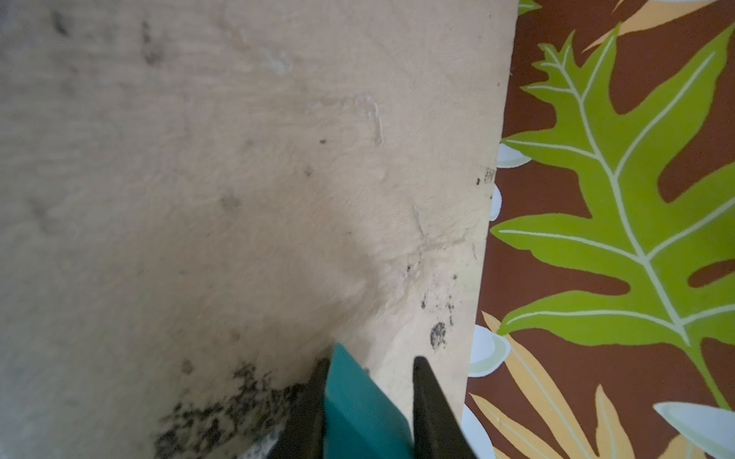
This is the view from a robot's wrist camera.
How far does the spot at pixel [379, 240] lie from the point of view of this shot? 10.7 centimetres
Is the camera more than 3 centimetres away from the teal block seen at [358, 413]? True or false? true
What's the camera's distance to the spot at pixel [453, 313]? 16.2 centimetres
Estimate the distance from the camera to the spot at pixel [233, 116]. 6.4 centimetres
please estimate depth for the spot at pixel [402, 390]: 13.7 centimetres
